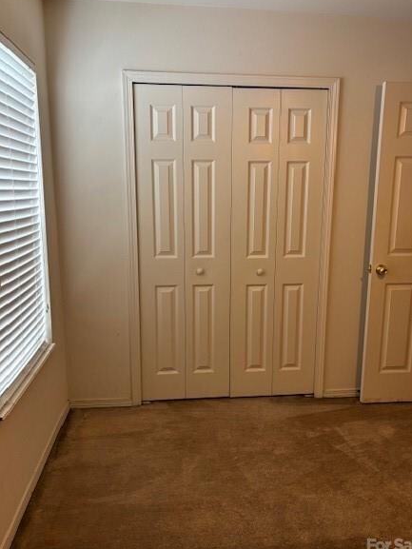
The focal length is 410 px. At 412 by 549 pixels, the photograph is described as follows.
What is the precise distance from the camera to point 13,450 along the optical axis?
5.56ft

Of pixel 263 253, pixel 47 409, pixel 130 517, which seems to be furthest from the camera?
pixel 263 253

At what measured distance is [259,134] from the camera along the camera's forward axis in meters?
2.47

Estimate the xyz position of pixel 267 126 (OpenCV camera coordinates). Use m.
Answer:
(0.37, -0.89, 2.47)

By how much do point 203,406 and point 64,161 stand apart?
5.64 ft

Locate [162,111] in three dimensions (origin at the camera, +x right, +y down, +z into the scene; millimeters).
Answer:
(-252, -939, 2388)

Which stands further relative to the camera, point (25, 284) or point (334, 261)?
point (334, 261)

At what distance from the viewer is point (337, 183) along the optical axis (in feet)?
8.34

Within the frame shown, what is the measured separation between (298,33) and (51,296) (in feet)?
6.73

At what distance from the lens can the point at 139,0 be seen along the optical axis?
225 cm

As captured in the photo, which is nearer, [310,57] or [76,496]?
[76,496]

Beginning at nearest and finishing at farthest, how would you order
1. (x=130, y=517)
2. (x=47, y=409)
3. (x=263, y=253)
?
1. (x=130, y=517)
2. (x=47, y=409)
3. (x=263, y=253)

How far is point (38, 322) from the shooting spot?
7.01 feet

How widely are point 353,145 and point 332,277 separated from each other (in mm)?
826

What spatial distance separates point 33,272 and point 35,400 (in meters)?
0.62

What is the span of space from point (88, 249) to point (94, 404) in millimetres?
999

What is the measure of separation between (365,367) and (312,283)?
25.4 inches

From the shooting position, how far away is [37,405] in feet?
6.60

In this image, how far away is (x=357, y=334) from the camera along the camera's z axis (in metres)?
2.74

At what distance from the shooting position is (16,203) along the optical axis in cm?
184

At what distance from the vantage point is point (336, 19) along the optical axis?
238cm

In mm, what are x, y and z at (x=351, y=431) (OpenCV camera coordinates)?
(843, 909, 2373)

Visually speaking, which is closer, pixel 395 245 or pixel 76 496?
pixel 76 496
